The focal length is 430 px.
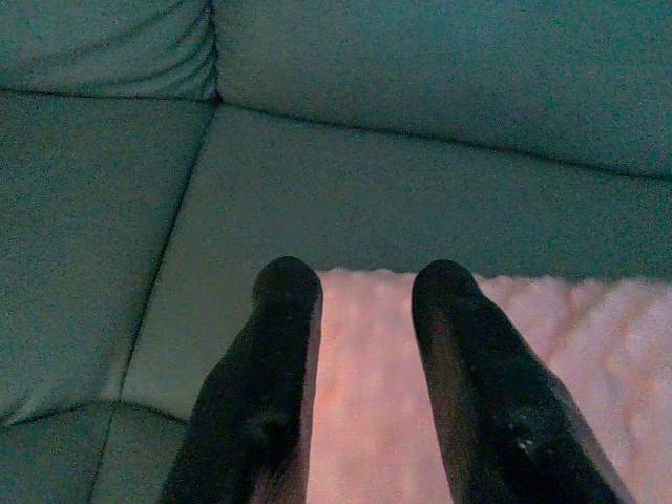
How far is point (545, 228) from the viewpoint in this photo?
0.367 meters

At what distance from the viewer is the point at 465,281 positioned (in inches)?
3.51

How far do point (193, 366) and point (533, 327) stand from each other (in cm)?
20.8

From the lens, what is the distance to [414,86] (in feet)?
1.210

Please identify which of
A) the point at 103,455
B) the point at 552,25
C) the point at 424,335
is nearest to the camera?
the point at 424,335

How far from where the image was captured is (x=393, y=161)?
1.280 feet

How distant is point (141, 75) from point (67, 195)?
0.410 feet

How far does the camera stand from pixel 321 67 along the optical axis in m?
0.365

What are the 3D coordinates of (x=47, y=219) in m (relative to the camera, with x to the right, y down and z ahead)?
(-0.205, -0.022, 0.299)

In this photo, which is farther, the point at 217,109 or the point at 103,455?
the point at 217,109

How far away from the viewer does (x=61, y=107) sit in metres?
0.346

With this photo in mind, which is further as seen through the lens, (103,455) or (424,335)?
(103,455)

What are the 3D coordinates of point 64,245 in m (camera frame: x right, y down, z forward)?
(-0.190, -0.004, 0.294)

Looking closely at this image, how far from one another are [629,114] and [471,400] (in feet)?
1.400

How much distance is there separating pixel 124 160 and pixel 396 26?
0.240 metres

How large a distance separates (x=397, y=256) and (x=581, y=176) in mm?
217

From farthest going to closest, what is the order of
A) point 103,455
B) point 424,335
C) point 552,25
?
point 552,25 → point 103,455 → point 424,335

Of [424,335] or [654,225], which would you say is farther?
[654,225]

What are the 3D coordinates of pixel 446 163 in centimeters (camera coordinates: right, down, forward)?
(9.9, -8.2, 39.6)

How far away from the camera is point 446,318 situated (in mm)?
78

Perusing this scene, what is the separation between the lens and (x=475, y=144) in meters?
0.409

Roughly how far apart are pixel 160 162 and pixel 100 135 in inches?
1.96

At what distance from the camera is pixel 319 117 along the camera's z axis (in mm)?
399
